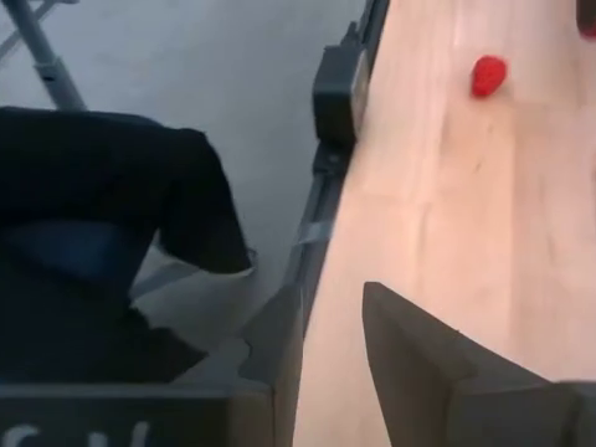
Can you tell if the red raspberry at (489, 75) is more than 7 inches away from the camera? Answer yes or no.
yes
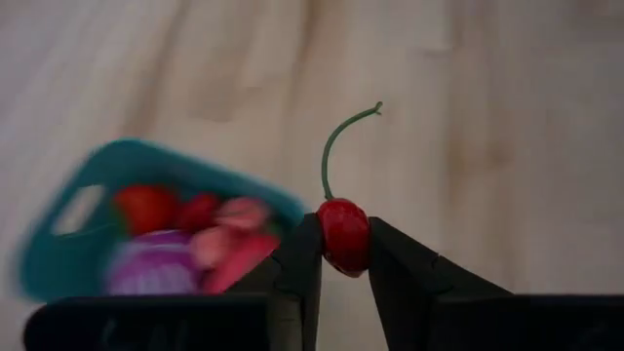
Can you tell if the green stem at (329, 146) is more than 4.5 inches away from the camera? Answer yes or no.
yes
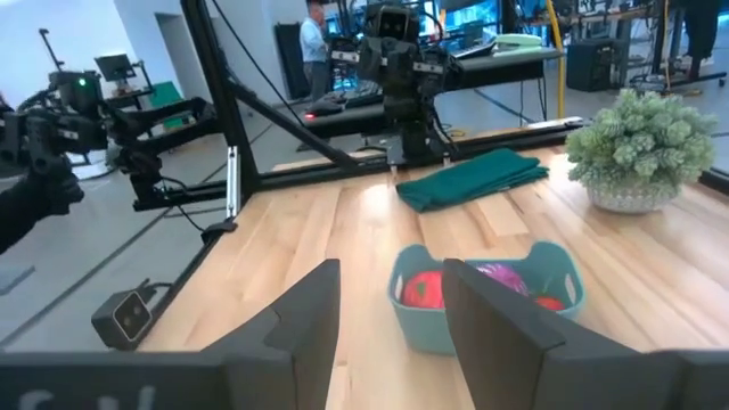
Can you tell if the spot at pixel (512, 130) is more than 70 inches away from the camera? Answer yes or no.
no
